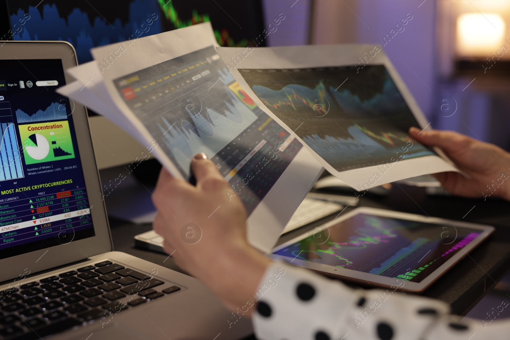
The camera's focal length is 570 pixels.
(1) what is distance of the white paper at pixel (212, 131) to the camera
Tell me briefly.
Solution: Around 558 mm.
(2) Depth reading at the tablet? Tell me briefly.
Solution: It's about 636 mm away.
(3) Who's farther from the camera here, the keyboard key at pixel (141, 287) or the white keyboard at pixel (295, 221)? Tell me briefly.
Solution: The white keyboard, it's more distant.
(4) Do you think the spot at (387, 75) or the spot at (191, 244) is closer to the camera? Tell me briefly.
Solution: I'd say the spot at (191, 244).
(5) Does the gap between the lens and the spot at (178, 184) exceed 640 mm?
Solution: no
